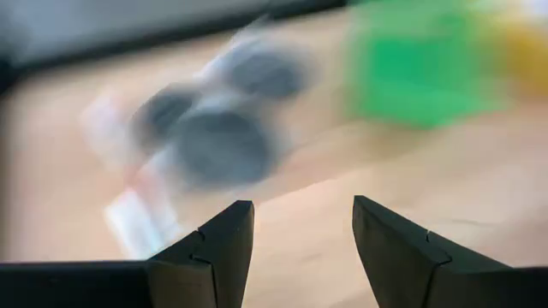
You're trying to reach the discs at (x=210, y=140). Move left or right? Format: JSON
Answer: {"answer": "left"}
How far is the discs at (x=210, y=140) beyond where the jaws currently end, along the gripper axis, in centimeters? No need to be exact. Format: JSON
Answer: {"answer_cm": 17}
